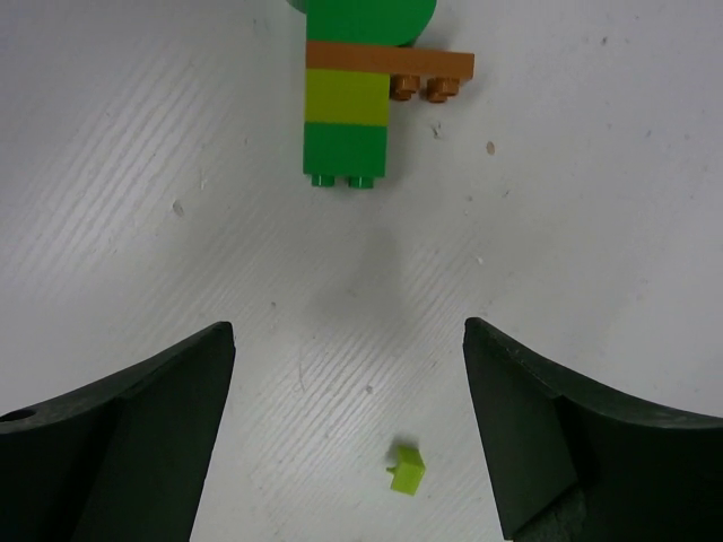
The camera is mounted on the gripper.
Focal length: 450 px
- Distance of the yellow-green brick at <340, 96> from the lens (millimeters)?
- From the viewpoint of this photo, the yellow-green brick at <340, 96> is 166 mm away.
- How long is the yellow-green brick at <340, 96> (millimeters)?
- The maximum extent of the yellow-green brick at <340, 96> is roughly 31 mm.
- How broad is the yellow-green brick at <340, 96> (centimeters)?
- Edge to edge, the yellow-green brick at <340, 96> spans 1.9 cm.
